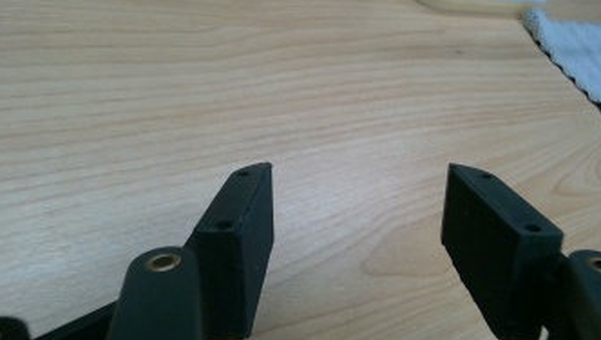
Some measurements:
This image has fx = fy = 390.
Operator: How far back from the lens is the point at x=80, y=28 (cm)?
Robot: 16.5cm
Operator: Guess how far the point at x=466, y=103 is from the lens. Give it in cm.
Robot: 21.8cm
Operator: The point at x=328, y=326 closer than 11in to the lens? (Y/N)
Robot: Y
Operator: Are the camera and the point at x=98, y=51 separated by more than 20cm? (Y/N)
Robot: N
